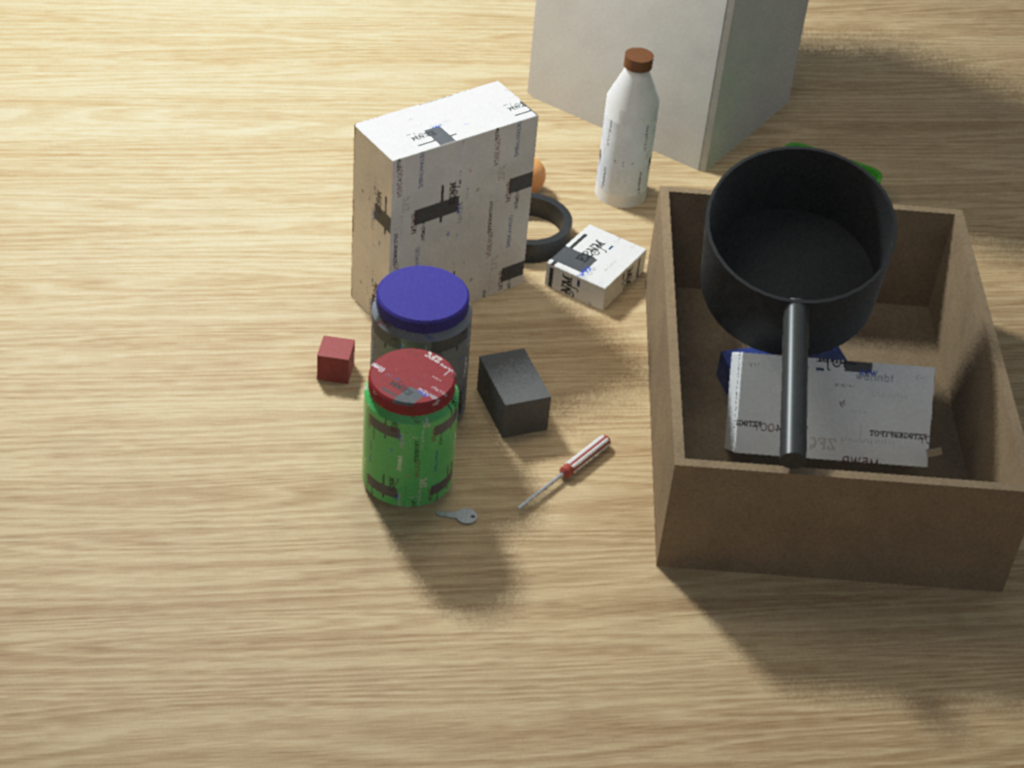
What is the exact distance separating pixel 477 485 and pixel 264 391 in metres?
0.229

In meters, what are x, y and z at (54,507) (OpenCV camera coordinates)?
(-0.392, 0.106, 1.535)

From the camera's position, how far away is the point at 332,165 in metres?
1.955

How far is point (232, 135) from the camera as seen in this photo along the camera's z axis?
1985 millimetres

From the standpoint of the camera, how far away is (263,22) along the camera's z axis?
2175mm

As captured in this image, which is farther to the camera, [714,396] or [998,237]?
[998,237]

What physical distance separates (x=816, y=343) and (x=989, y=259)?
0.392m

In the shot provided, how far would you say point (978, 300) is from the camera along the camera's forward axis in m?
1.656

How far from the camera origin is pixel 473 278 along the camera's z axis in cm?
177.2

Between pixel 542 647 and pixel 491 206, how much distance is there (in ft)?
1.548

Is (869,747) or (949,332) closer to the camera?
(869,747)

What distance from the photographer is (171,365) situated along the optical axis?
5.530 feet

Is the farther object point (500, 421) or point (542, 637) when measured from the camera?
point (500, 421)

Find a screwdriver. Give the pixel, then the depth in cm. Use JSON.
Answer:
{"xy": [574, 464], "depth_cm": 160.7}

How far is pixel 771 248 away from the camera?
1.688m

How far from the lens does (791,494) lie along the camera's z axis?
147.4cm

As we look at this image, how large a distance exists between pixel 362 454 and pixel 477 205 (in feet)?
0.955

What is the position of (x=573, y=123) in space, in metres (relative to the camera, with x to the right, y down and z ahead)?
(0.071, -0.299, 2.055)
